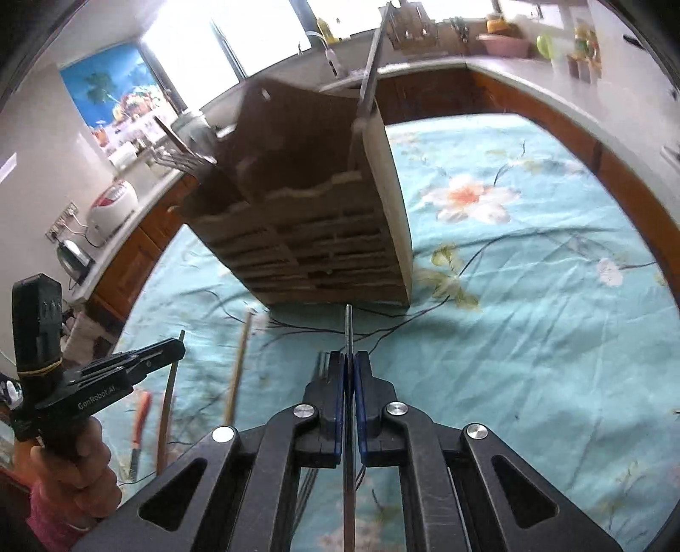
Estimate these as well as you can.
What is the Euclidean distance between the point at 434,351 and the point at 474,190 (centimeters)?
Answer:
19.6
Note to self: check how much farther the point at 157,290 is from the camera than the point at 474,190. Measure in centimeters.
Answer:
13.3
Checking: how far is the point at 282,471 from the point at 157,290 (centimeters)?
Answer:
47.5
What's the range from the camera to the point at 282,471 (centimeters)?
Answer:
5.0
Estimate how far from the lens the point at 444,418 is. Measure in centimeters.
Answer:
14.3
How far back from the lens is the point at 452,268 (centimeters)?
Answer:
20.8
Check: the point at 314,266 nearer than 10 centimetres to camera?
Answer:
No
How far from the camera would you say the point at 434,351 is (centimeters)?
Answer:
17.3
